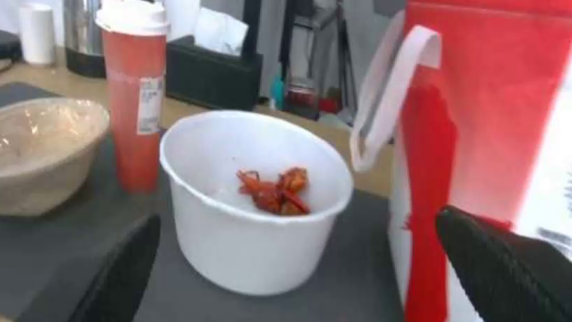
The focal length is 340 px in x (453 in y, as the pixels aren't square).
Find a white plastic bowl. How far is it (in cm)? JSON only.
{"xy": [253, 251], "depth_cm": 34.7}
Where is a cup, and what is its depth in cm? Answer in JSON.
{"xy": [133, 24], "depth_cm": 40.0}
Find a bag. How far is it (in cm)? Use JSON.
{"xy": [494, 98], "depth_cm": 24.7}
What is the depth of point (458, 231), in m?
0.111
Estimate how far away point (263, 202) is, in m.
0.504
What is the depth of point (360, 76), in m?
3.164
